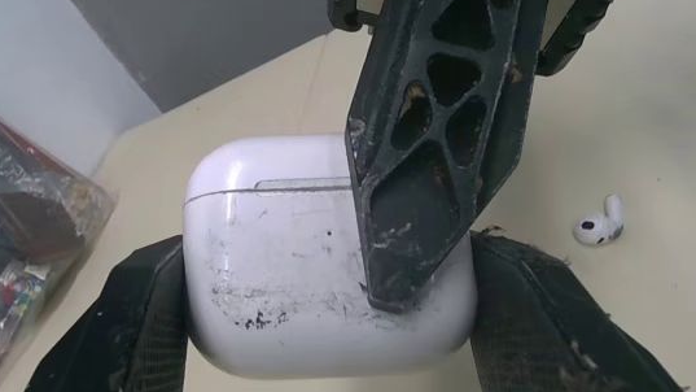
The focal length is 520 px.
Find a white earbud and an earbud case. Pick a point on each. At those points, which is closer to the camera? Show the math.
White earbud: pixel (596, 230), depth ≈ 21.1 cm
Earbud case: pixel (279, 308), depth ≈ 8.2 cm
Depths: 8.2 < 21.1
Closer: earbud case
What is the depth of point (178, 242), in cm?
9.3
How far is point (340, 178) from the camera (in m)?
0.088
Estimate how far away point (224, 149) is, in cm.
9.5
